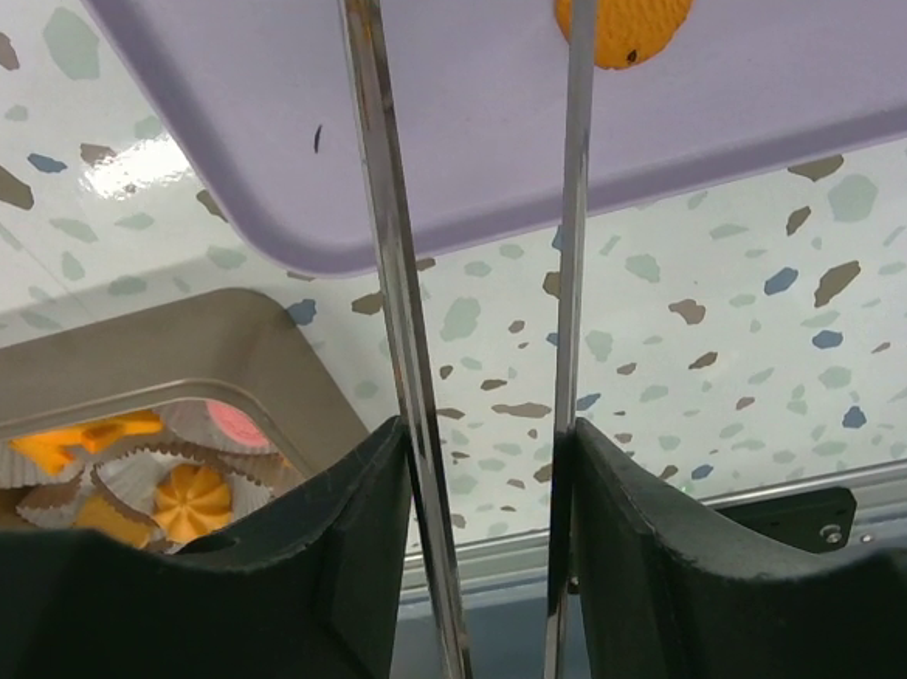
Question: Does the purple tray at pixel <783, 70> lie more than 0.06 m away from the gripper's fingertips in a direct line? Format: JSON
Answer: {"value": true}

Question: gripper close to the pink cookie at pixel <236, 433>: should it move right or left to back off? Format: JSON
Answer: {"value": "right"}

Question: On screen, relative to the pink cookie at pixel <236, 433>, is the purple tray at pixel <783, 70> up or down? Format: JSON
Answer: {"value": "up"}

